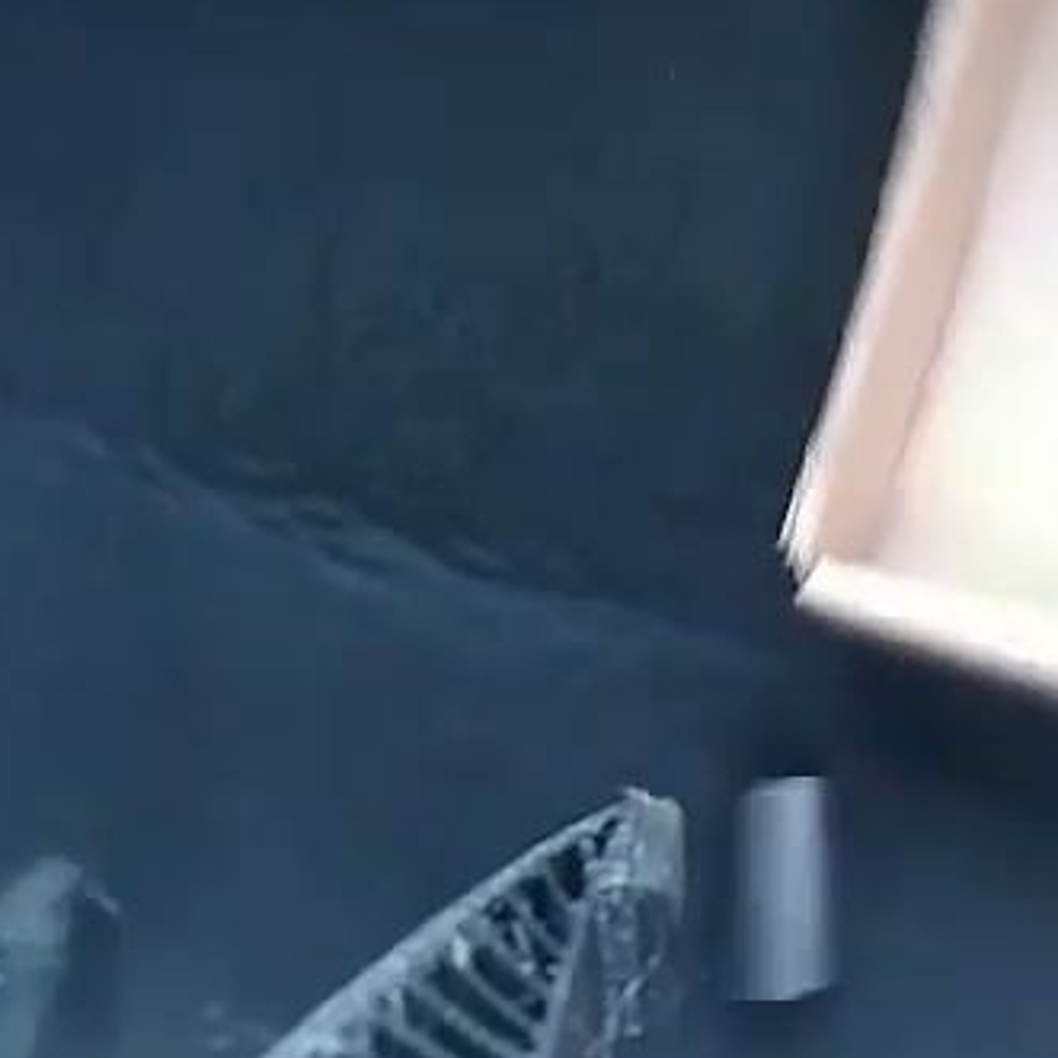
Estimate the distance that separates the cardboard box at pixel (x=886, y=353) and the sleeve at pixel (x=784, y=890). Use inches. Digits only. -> 3.6
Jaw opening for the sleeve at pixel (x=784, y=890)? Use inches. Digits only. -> 0.7
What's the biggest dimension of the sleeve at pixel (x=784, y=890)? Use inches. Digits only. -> 1.5
